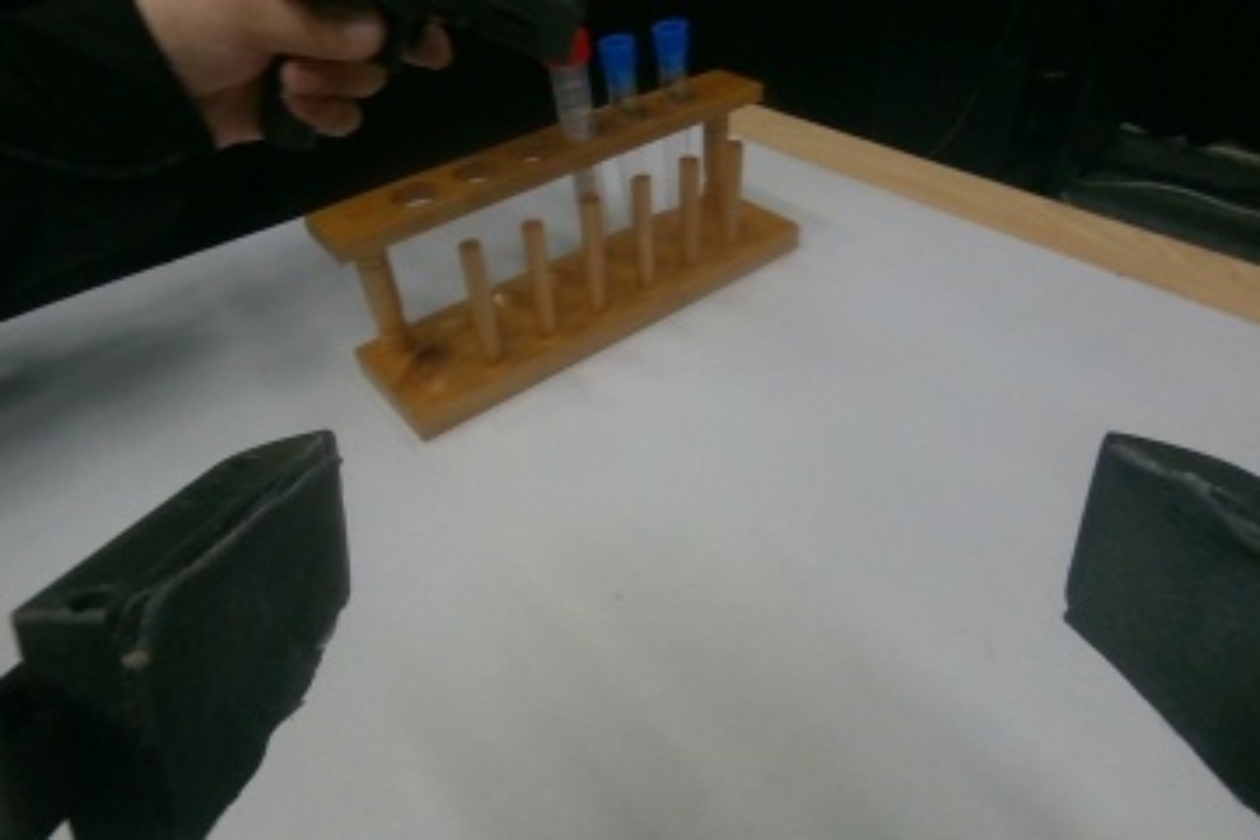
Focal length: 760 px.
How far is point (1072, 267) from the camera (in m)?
0.401
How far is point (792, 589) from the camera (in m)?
0.264
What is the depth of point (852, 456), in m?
0.309
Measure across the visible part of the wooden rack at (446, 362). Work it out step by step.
Physical span ≈ 19.9 cm
Edge pixels: (378, 322), (741, 184)
Span in pixels = √((741 − 378)² + (322 − 184)²) = 388 px
